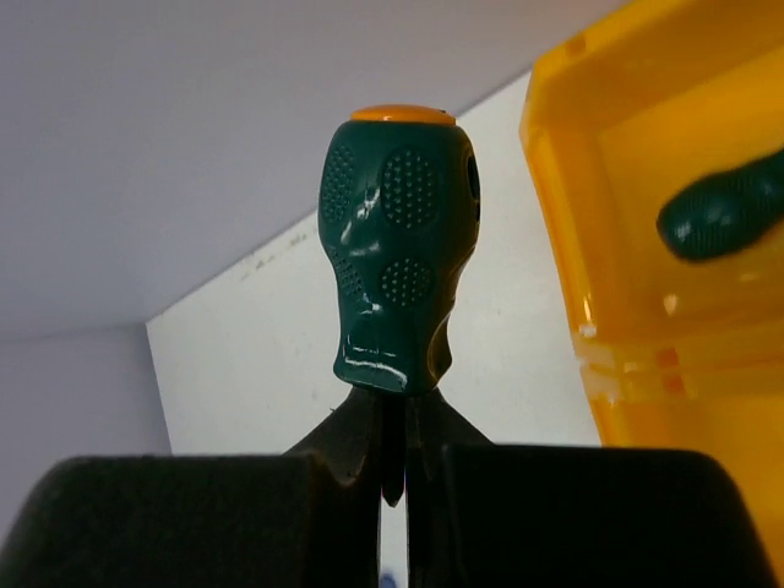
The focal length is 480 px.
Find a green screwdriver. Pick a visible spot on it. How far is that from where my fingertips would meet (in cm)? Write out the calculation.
Where the fingertips would meet: at (391, 373), depth ≈ 14.9 cm
Green screwdriver: at (398, 245), depth ≈ 9.6 cm
Forward = object depth − fingertip depth = 9.6 − 14.9 = -5.3 cm
Right of the fingertips ≈ 0.2 cm
Down from the fingertips ≈ -3.4 cm
Total distance = √(forward² + right² + down²) = √((-5.3)² + 0.2² + (-3.4)²) = 6.3 cm
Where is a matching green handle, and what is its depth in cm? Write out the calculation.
Location: (723, 208)
Edges: (715, 174), (743, 248)
Span in pixels = √((743 − 715)² + (248 − 174)²) = 79 px
True span ≈ 3.1 cm
Distance from the camera = focal length × true span ÷ span in pixels = 480 × 3.1 ÷ 79 = 18.8 cm
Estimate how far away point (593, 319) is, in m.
0.21
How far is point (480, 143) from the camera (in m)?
0.29
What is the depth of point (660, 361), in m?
0.16
